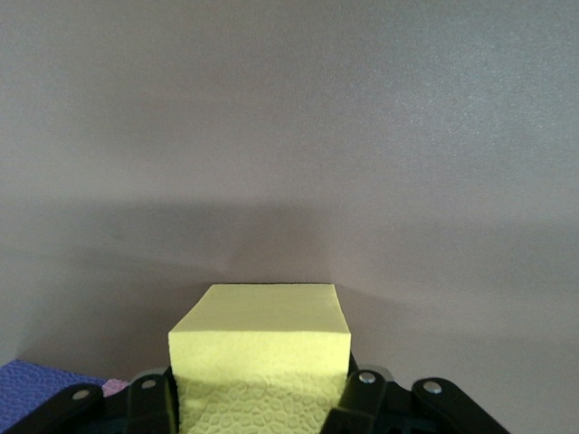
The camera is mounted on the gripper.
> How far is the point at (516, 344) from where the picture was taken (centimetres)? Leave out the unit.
16.9
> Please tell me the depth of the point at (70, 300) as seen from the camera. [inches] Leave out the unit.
7.4
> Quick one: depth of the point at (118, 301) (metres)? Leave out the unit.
0.186
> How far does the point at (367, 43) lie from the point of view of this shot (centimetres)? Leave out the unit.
15.5
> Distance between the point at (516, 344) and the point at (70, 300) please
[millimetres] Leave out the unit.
232
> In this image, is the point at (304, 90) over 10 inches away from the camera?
No.
